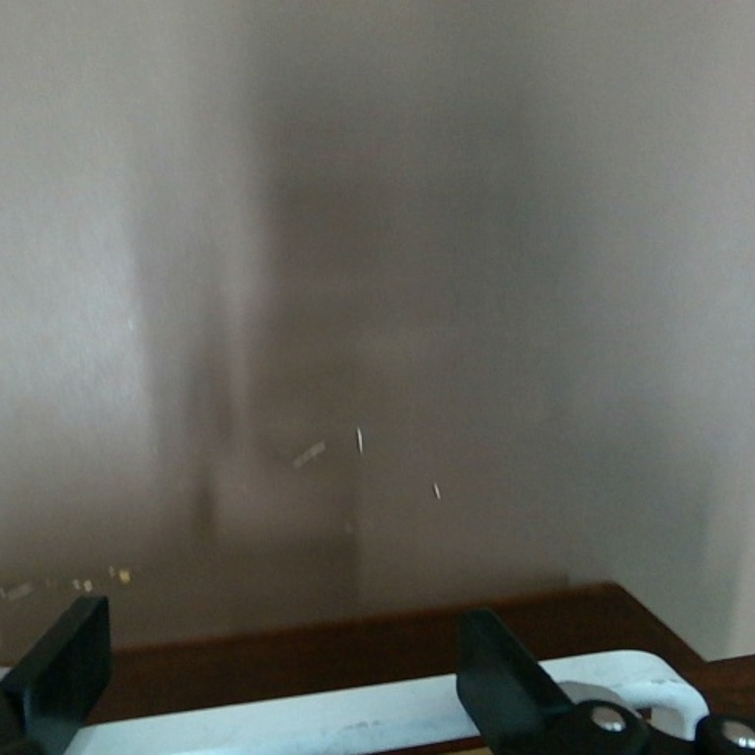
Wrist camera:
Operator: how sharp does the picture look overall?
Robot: a bit soft and grainy
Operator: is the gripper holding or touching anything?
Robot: it isn't clearly gripping anything, though its fingers are right by a long white bar with a rounded end.
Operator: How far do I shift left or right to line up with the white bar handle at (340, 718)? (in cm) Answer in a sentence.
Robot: The off-center distance of the white bar handle at (340, 718) from the gripper centerline is 1.3 centimetres right.
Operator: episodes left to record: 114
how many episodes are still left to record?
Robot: 114 episodes
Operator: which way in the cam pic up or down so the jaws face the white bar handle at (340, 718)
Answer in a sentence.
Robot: To be aimed dead at the white bar handle at (340, 718), I should move in my camera view down.
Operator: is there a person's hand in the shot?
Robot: no, none visible
